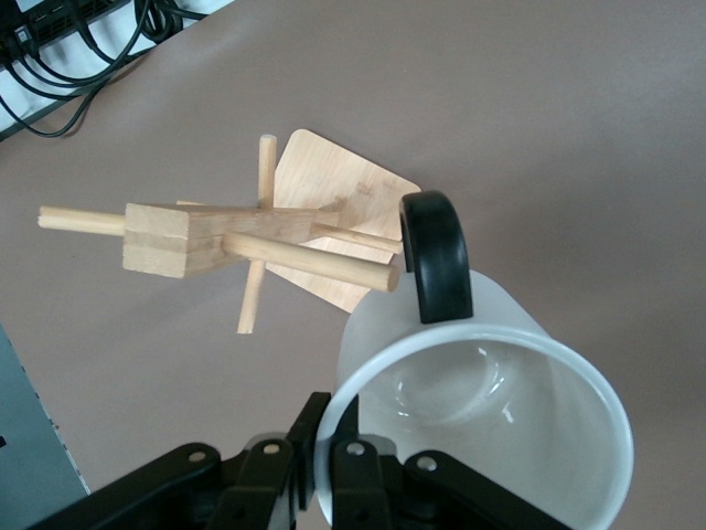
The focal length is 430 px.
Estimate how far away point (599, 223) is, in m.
0.45
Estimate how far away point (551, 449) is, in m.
0.16
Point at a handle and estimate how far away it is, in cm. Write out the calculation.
Location: (435, 256)
Endpoints: (428, 191), (444, 321)
Size in pixels = sqrt((444 - 428)**2 + (321 - 191)**2) = 131 px
Physical size ~ 4.1 cm
Distance from the camera = focal length * physical size / size in pixels = 430 * 4.1 / 131 = 13.5 cm
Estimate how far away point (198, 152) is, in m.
0.50
